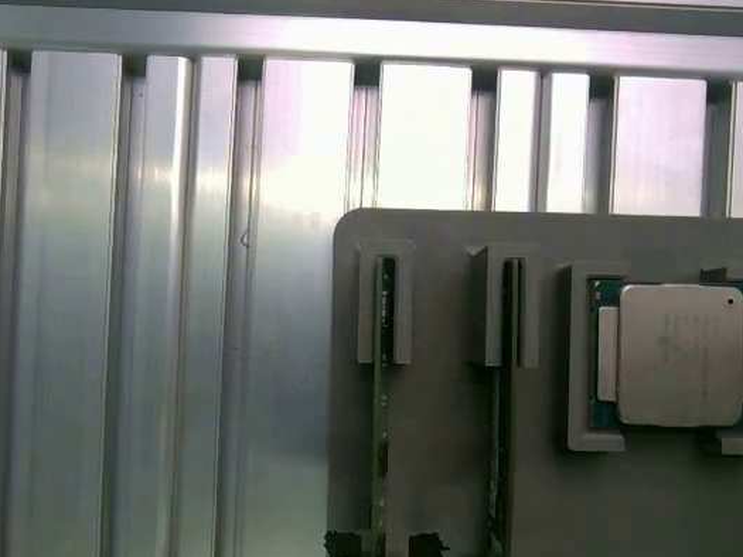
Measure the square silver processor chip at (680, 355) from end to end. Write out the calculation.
Physical size ≈ 4.3 cm
Edges: (680, 284), (680, 426)
Size in pixels = 426 - 284 = 142 px
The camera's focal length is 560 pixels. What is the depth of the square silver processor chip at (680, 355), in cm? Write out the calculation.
Depth = focal length · physical size / size in pixels = 560 · 4.3 / 142 = 17.0 cm
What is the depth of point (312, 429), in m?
0.186
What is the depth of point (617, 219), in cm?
18.1
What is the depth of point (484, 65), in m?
0.188
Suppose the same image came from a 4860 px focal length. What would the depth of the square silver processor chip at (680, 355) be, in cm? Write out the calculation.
Depth = focal length · physical size / size in pixels = 4860 · 4.3 / 142 = 147.2 cm
